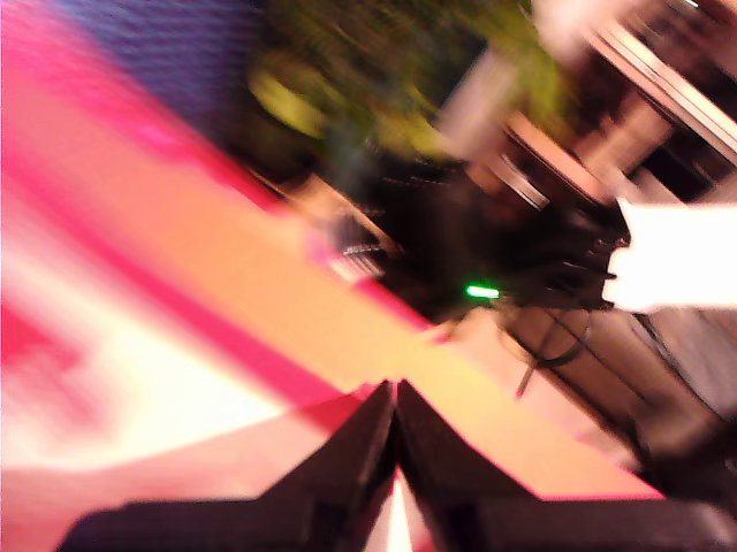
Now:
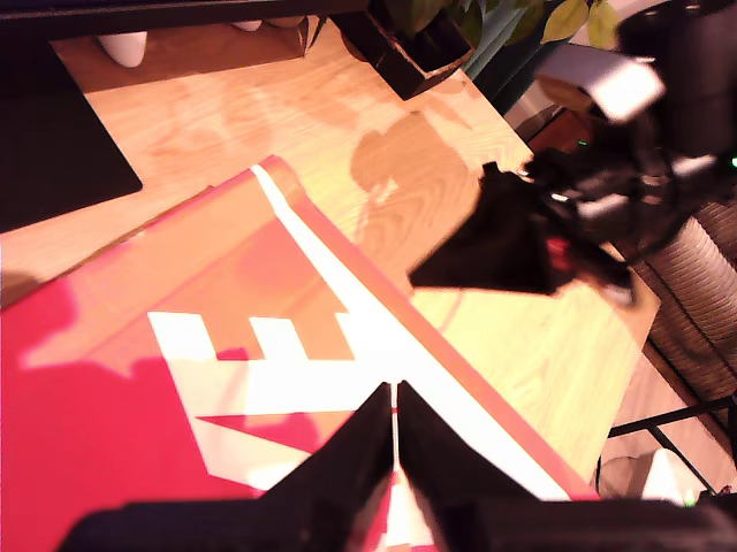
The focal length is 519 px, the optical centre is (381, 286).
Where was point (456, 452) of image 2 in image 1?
on the gripper
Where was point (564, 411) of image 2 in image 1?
hidden
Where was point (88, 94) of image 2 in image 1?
out of view
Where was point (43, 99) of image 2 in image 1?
out of view
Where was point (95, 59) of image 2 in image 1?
out of view
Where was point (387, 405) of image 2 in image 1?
on the gripper
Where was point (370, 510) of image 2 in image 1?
on the gripper
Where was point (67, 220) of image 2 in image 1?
out of view
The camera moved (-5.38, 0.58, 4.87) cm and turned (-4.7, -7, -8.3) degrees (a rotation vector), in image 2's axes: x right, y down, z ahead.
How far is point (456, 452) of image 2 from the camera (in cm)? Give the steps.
Same point in image 1: it moves with the camera, so can't triangulate
Estimated depth ≈ 9.3 cm
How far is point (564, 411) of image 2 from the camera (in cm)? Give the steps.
Same point in image 1: hidden, so can't triangulate
Estimated depth ≈ 49.2 cm
